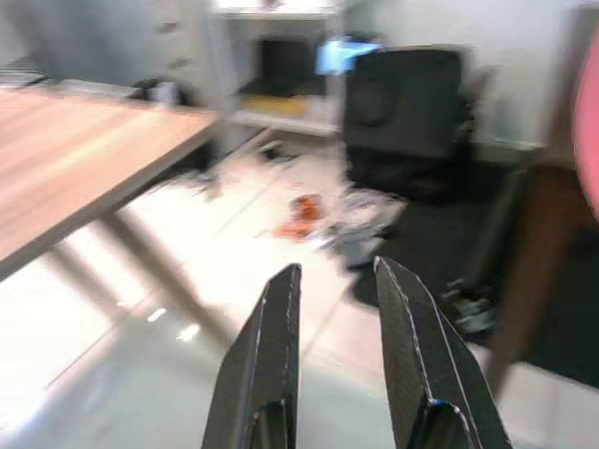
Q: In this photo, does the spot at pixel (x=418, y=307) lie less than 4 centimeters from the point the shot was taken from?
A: No.
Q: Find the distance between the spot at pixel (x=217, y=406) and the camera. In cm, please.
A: Depth: 7.1 centimeters.
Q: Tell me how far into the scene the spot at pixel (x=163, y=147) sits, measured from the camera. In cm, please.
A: The camera is 51.3 centimeters from the spot at pixel (x=163, y=147).
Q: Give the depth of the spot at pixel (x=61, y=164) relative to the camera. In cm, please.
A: The camera is 53.2 centimeters from the spot at pixel (x=61, y=164).
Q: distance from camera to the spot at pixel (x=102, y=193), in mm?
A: 444 millimeters or so.
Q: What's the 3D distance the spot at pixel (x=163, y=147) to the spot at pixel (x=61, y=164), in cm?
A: I get 14.1 centimeters.
